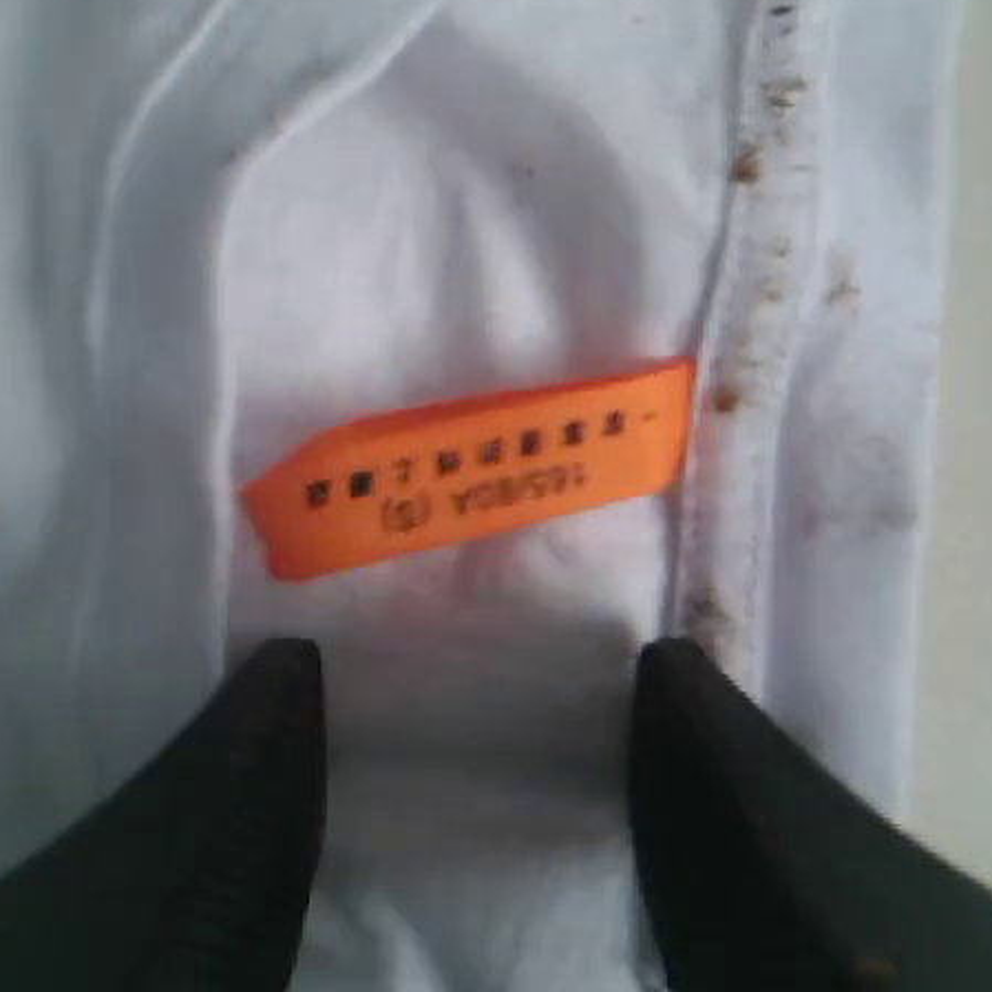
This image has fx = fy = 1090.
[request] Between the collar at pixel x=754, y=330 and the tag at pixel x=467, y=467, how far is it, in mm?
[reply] 37
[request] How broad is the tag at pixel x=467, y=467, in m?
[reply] 0.015
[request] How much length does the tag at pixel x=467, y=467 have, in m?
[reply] 0.050
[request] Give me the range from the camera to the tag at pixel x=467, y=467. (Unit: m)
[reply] 0.114
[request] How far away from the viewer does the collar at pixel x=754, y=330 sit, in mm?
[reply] 123
